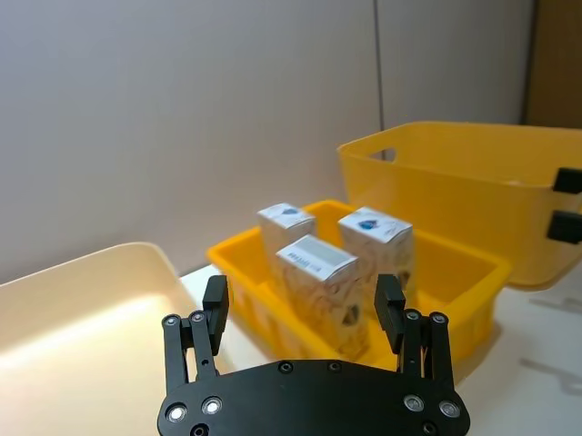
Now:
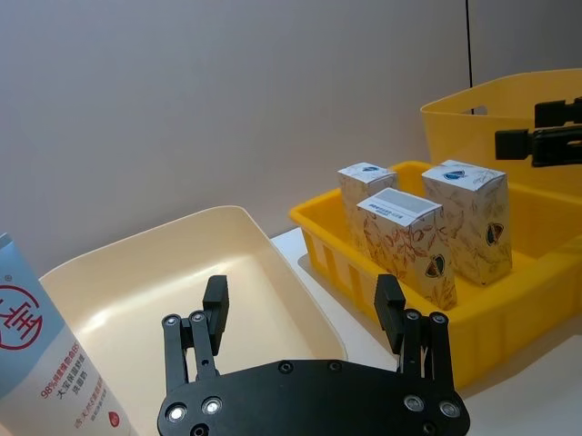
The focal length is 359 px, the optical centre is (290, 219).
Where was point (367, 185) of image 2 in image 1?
[287, 230]
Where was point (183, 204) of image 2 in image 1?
[87, 239]
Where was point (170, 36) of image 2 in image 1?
[78, 58]
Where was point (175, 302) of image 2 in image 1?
[72, 351]
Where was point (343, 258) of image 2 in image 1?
[261, 306]
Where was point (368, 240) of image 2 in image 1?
[287, 287]
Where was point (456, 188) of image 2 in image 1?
[369, 238]
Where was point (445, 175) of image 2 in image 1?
[360, 224]
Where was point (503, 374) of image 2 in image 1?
hidden
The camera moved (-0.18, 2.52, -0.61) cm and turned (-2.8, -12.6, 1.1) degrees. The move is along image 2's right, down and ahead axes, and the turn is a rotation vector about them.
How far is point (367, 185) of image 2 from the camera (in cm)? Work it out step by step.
In image 1: (287, 230)
Lens distortion: small
Corrected for the turn = (287, 230) rotated by (2.8, 12.6, -1.1) degrees = (367, 212)
Shift in y = 212 − 185 = 27 px
Pixels from centre = 212 − 219 = -7 px
Depth = (focal length × move down − pixels from centre × move ahead) ÷ shift = (359 × 2.52 − (-7) × (-0.61)) ÷ 27 = (904.68 − 4.27) ÷ 27 = 900.41 ÷ 27 = 33.3 cm
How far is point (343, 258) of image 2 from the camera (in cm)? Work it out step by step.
In image 1: (261, 306)
Lens distortion: small
Corrected for the turn = (261, 306) rotated by (2.8, 12.6, -1.1) degrees = (342, 288)
Shift in y = 288 − 258 = 30 px
Pixels from centre = 288 − 219 = 69 px
Depth = (focal length × move down − pixels from centre × move ahead) ÷ shift = (359 × 2.52 − 69 × (-0.61)) ÷ 30 = (904.68 − (-42.09)) ÷ 30 = 946.77 ÷ 30 = 31.6 cm
